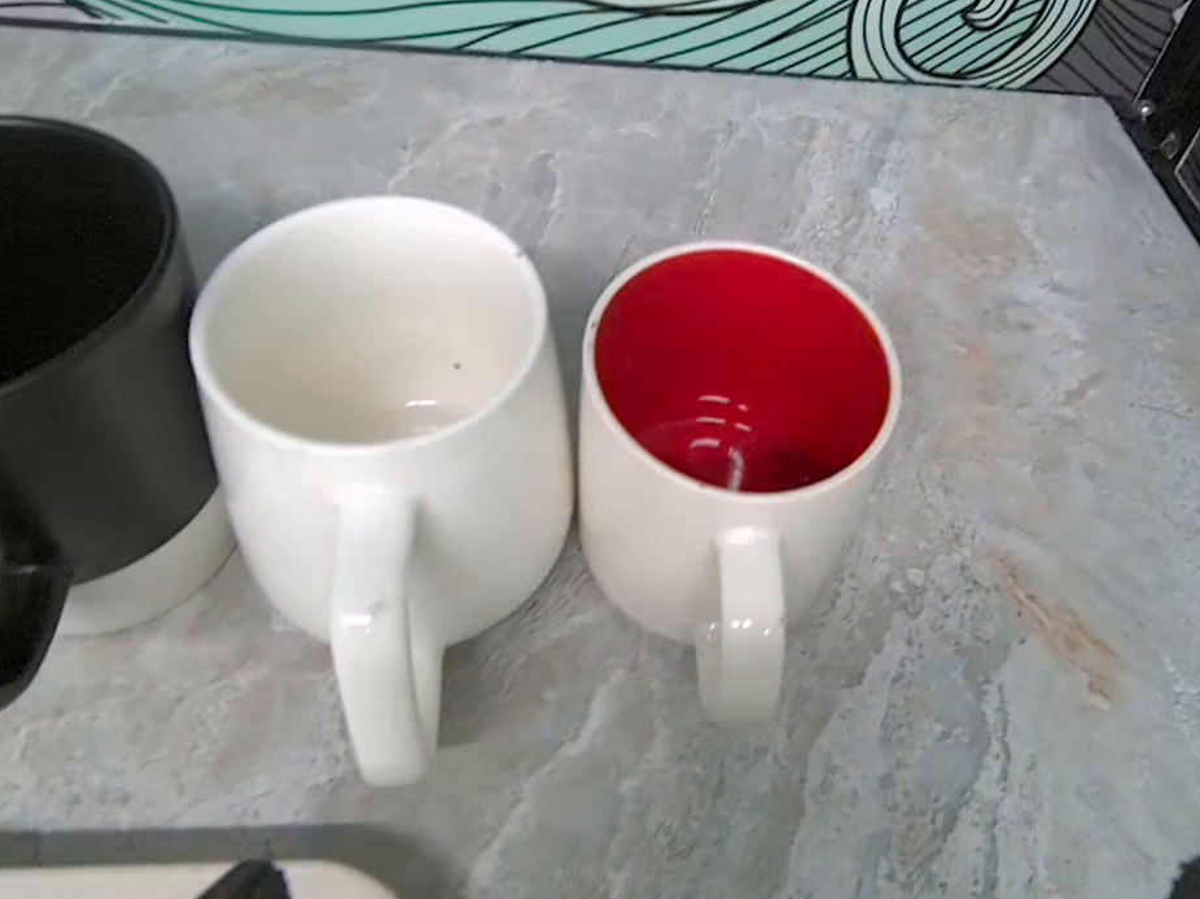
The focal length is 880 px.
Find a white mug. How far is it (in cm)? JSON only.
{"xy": [369, 315], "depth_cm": 25.1}
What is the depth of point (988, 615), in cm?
29.2
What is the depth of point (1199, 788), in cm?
26.8
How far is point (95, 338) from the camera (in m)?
0.18
